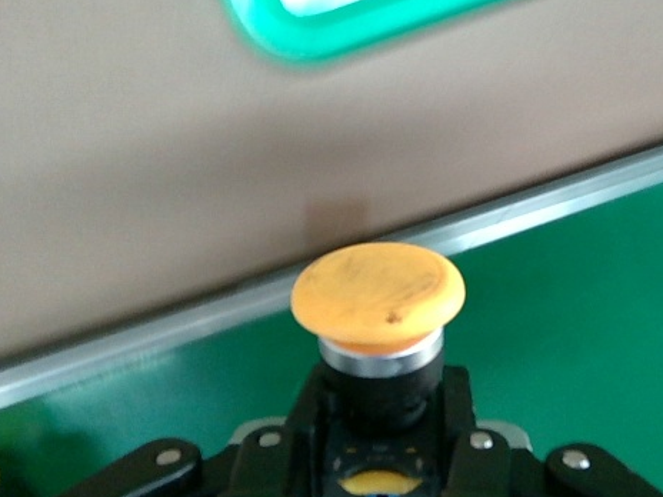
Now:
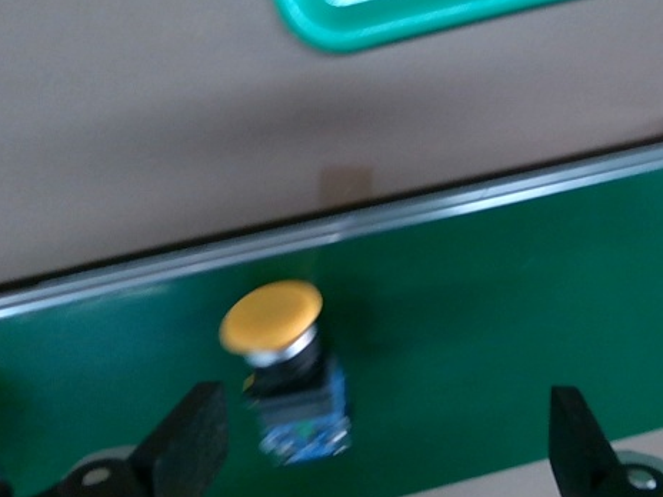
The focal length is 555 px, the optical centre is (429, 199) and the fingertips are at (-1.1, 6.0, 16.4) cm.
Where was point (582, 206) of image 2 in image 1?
[611, 222]
